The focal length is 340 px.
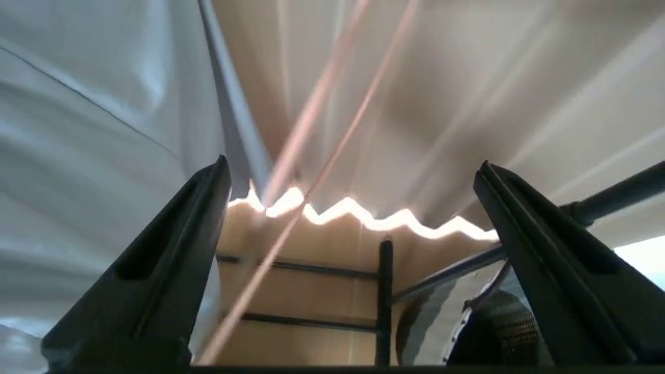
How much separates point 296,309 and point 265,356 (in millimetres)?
151

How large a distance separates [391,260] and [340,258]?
158mm

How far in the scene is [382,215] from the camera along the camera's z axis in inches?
43.53

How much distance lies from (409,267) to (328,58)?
2.378 feet

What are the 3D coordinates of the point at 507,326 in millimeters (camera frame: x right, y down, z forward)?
(486, 391, 944)

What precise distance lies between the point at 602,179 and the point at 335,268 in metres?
0.709

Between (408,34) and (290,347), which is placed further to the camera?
(290,347)

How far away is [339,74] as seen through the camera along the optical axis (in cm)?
59.5

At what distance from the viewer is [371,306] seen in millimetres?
1015

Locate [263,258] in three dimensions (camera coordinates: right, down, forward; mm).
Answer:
(-210, 216, 1027)

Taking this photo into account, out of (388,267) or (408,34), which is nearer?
(408,34)

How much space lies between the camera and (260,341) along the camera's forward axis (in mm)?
952

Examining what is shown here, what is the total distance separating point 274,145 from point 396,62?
39.4 centimetres

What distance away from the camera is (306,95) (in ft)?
2.157

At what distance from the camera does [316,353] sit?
0.958m

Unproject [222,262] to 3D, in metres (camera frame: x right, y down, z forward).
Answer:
(-0.331, 0.228, 1.018)

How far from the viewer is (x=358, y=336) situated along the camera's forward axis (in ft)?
3.233

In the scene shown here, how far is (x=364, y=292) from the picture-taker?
3.368 feet

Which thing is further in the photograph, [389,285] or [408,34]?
[389,285]

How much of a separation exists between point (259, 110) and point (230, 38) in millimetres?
196

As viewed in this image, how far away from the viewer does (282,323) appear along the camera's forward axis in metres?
0.974
